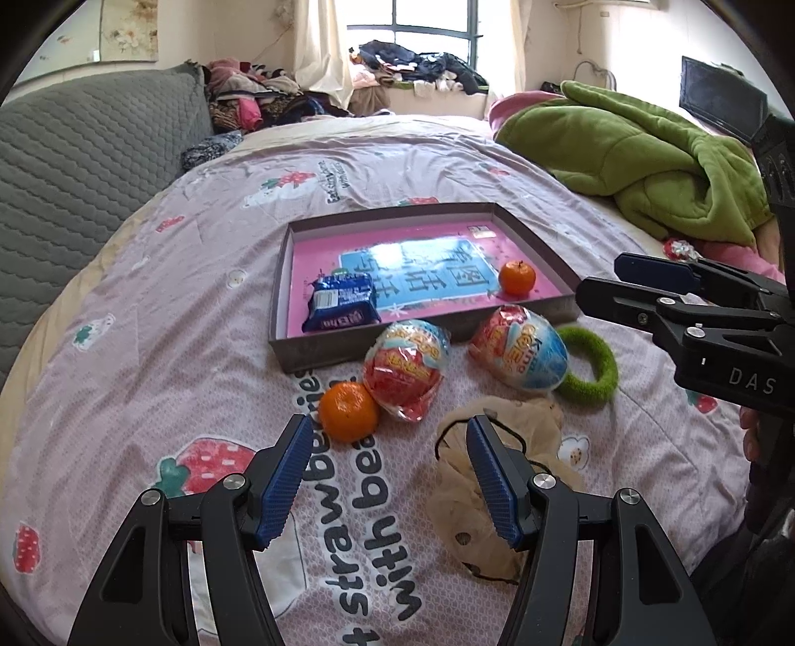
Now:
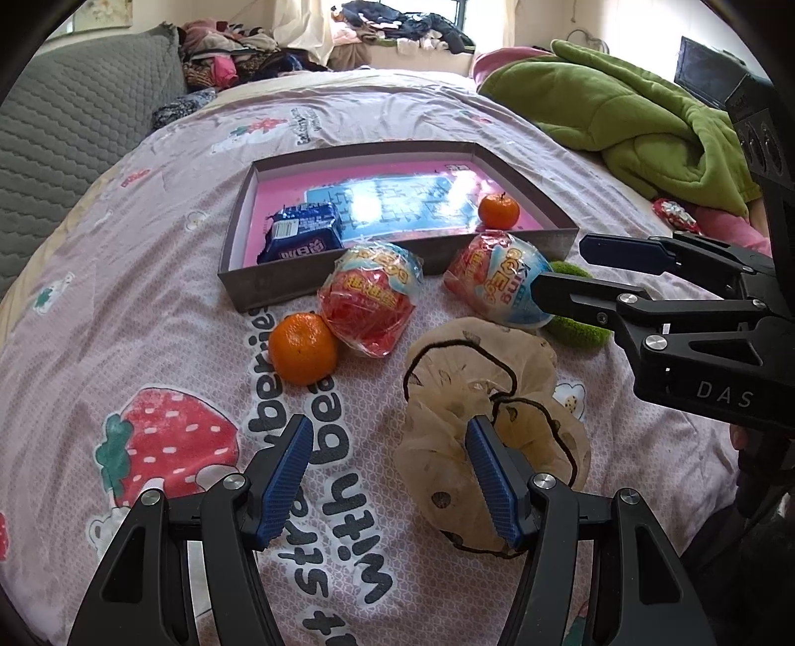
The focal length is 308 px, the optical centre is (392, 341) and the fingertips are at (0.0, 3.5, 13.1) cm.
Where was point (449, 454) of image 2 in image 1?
[470, 504]
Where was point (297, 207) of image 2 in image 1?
[335, 277]
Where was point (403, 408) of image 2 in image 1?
[433, 463]
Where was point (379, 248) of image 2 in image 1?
[413, 327]
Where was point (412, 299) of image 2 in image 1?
[441, 370]
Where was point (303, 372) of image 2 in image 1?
[348, 432]
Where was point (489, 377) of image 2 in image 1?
[503, 441]
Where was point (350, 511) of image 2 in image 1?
[387, 546]
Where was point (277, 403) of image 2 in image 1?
[326, 457]
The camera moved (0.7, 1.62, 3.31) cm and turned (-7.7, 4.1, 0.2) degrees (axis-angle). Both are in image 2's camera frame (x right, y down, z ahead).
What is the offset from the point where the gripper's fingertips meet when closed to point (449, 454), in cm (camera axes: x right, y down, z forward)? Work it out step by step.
Same point in image 1: (470, 504)
Lens distortion: too large to triangulate
Depth ≈ 11.3 cm
Right of the camera ≈ 2.2 cm
Down from the camera ≈ 4.4 cm
Offset = (right, down, depth) - fingertips = (2.2, 4.4, 11.3) - (0.0, 3.5, 13.1) = (2.2, 0.9, -1.8) cm
Between the fingers? maybe
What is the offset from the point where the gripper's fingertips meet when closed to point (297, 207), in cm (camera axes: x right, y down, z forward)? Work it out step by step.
Same point in image 1: (335, 277)
Lens distortion: too large to triangulate
Depth ≈ 23.5 cm
Right of the camera ≈ -8.1 cm
Down from the camera ≈ -11.4 cm
Offset = (right, down, depth) - fingertips = (-8.1, -11.4, 23.5) - (0.0, 3.5, 13.1) = (-8.1, -14.9, 10.4) cm
Between the fingers? no
